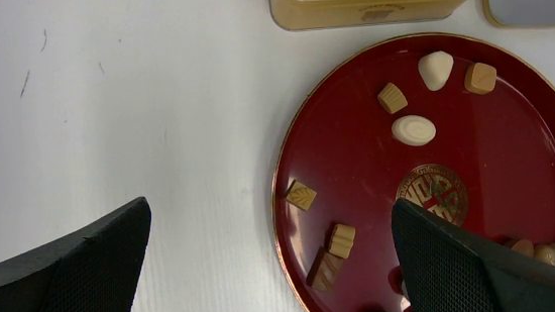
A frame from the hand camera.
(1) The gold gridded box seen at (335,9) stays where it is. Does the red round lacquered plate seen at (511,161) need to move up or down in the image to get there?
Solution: Up
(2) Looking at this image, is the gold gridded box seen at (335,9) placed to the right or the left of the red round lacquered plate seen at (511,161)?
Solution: Left
